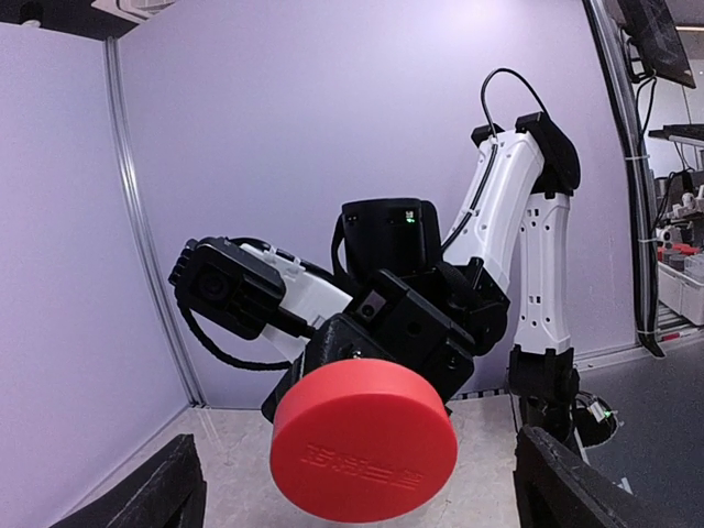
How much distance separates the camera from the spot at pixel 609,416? ~453 millimeters
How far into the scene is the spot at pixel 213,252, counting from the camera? ~174 millimeters
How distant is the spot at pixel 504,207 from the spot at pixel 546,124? ~126 millimeters
